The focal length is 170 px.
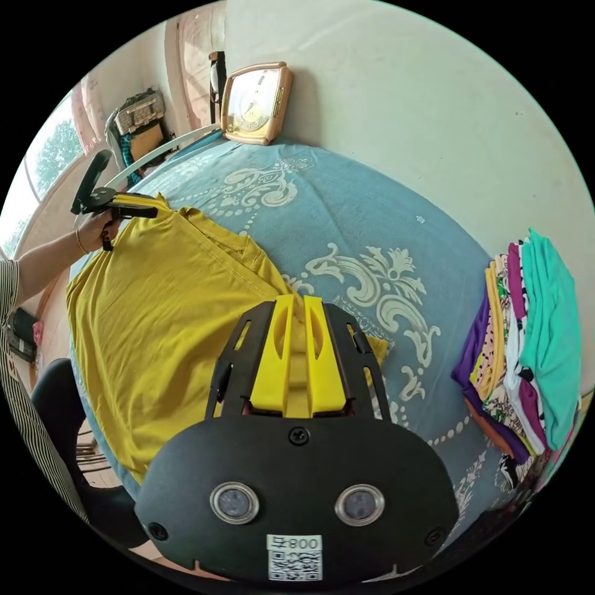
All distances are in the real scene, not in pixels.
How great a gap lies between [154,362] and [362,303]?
38.1 centimetres

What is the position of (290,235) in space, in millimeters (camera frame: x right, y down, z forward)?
(-21, -141, 355)

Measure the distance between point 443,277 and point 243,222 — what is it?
1.615 ft

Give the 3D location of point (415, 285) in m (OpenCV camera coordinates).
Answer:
(0.240, -0.034, 0.312)

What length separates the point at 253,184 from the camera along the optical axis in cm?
44.6

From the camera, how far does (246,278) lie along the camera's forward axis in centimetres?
29.2

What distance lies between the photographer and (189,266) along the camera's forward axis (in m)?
0.31

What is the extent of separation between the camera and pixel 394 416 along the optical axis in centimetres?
21.4

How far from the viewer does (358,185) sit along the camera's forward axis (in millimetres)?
448

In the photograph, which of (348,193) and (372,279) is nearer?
(372,279)

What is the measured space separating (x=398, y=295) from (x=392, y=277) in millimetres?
40

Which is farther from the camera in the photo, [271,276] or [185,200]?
[185,200]

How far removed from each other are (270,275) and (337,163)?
0.54 metres

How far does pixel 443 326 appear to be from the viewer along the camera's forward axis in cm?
27.8

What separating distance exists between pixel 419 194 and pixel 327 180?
33.9cm

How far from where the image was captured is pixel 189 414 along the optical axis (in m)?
0.19

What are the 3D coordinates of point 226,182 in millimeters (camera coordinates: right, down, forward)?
(-242, -391, 460)

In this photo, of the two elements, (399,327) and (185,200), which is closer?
(399,327)

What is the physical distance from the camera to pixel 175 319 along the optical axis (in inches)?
10.03

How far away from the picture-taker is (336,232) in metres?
0.36

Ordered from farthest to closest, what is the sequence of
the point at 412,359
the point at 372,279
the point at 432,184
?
the point at 432,184
the point at 372,279
the point at 412,359

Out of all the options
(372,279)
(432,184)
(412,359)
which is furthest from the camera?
(432,184)

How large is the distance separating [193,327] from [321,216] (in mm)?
357
